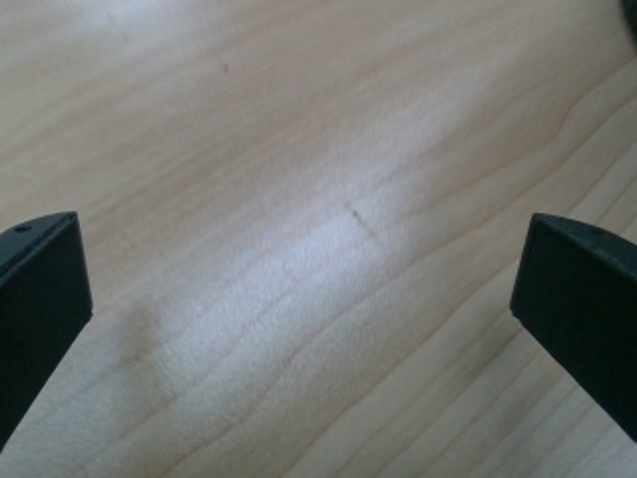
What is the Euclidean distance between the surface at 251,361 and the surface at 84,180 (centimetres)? 7.6
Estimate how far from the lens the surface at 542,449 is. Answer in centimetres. 11.3
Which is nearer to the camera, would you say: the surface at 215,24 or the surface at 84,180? surface at 84,180
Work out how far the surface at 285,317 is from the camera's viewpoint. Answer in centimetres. 11.8
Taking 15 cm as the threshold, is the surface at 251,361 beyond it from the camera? No
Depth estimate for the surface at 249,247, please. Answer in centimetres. 12.5
